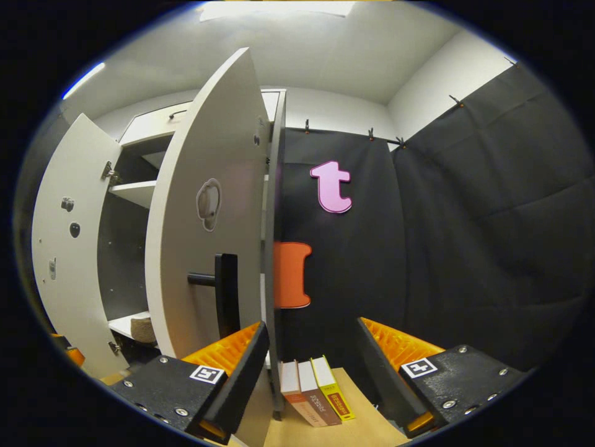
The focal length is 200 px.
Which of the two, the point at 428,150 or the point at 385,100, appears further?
the point at 385,100

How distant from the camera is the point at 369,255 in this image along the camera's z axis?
2.604 ft

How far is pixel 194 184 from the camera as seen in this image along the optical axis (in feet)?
0.46

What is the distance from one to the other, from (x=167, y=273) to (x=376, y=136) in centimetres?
124.1

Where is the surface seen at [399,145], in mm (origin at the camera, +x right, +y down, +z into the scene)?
(593, -526, 964)

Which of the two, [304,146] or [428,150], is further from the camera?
[304,146]

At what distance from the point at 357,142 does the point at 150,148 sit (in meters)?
0.99

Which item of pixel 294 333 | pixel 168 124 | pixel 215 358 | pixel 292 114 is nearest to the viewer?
pixel 215 358

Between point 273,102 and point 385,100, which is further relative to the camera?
point 385,100

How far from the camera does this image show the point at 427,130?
28.90 inches

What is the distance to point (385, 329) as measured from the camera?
102mm

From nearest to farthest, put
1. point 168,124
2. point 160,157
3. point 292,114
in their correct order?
point 168,124 → point 160,157 → point 292,114

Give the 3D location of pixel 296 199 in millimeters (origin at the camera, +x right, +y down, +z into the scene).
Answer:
(-4, -119, 862)

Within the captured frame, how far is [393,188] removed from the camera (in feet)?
2.90

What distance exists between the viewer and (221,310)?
0.348 feet

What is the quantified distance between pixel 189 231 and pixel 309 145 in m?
0.96

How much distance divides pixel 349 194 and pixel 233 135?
2.403ft

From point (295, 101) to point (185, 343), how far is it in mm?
2205

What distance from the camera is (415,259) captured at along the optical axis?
77.6 cm

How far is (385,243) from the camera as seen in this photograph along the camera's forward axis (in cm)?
80.6

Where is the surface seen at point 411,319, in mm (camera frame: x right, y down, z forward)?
(521, 498, 690)

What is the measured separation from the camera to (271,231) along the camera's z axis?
0.33m

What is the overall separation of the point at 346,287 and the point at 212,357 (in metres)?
0.76
